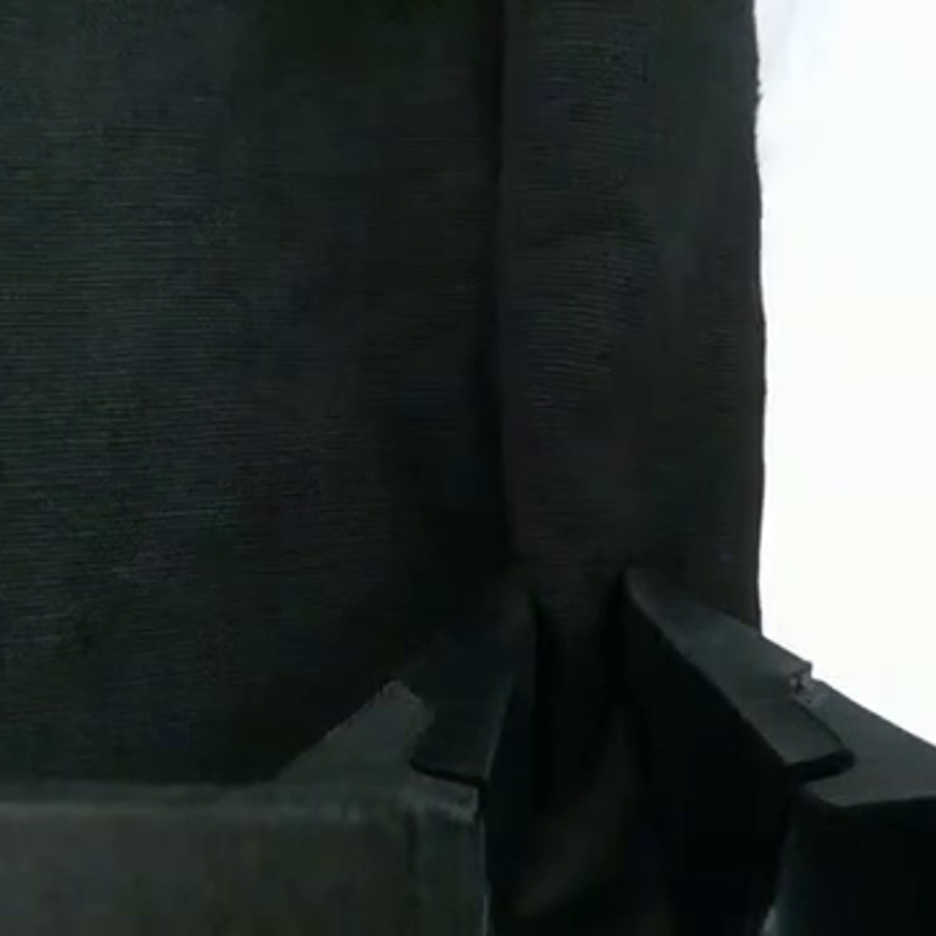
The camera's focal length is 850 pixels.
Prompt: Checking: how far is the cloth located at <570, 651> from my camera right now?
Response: ~9.9 centimeters

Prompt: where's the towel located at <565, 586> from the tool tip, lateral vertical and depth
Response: left: 0.2 centimeters, up: 0.9 centimeters, back: 0.7 centimeters

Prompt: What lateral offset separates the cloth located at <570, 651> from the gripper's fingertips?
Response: left: 0.1 centimeters

